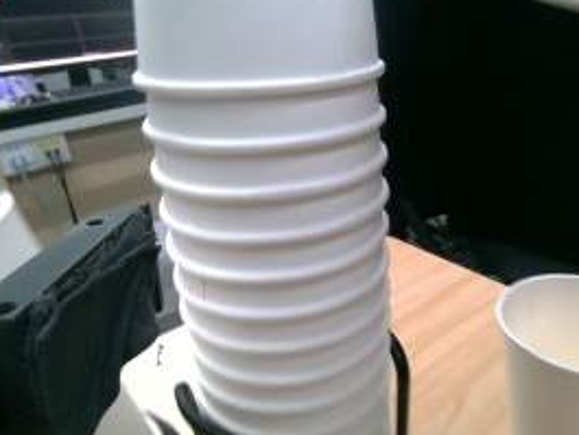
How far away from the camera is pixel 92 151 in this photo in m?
1.459

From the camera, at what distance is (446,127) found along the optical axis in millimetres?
1347

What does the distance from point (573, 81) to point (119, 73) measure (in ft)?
4.882

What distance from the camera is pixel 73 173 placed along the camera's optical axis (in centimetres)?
144.6

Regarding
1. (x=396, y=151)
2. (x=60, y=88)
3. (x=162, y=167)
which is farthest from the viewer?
(x=60, y=88)

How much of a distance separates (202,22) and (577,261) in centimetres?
126.0

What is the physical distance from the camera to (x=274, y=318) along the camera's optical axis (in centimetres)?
16.0

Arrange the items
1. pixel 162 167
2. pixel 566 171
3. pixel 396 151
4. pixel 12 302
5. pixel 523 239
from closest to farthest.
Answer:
pixel 12 302 → pixel 162 167 → pixel 566 171 → pixel 523 239 → pixel 396 151

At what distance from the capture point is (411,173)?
1541 mm

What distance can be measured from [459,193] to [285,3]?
1.375m

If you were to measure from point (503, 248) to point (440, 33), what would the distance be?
2.073 feet

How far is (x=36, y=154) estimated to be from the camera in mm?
1372

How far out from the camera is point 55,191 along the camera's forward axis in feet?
4.674

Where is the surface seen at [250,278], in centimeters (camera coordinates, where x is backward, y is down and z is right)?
(-15.6, 2.0, -1.2)

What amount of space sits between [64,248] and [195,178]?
7.1 cm

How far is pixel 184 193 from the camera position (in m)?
0.153

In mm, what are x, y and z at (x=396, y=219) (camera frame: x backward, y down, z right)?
(-1607, 7, 370)

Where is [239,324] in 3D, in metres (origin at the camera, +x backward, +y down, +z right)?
(-0.167, 0.037, -0.017)

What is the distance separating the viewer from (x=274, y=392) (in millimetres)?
174

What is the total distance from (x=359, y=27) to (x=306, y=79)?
1.05 inches

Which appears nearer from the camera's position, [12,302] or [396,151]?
[12,302]

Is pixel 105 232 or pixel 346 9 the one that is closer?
pixel 105 232

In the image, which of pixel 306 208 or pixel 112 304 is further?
pixel 306 208
